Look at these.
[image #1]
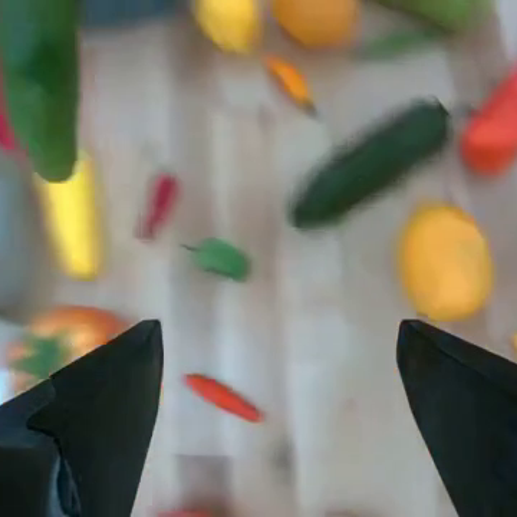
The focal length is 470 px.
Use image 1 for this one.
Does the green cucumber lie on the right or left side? right
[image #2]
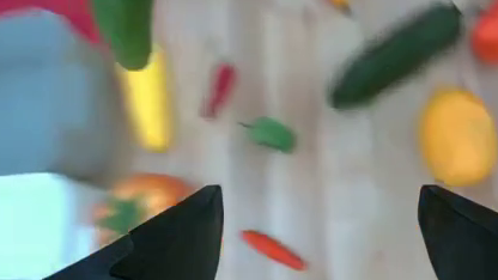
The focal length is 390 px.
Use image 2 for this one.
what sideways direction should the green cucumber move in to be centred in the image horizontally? left
